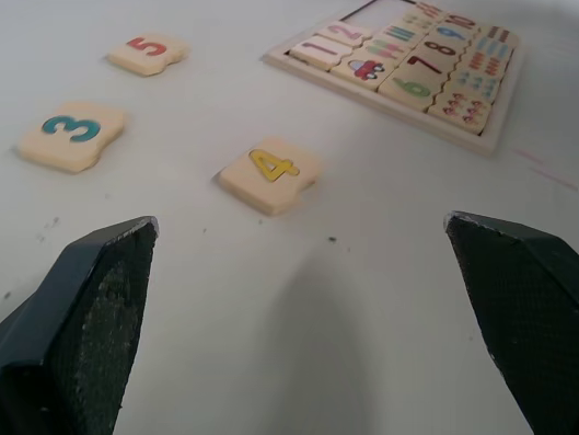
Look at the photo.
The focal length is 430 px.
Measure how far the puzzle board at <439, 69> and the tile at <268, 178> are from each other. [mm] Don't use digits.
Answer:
one hundred fifty-eight millimetres
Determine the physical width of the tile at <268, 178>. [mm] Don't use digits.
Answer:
twenty-seven millimetres
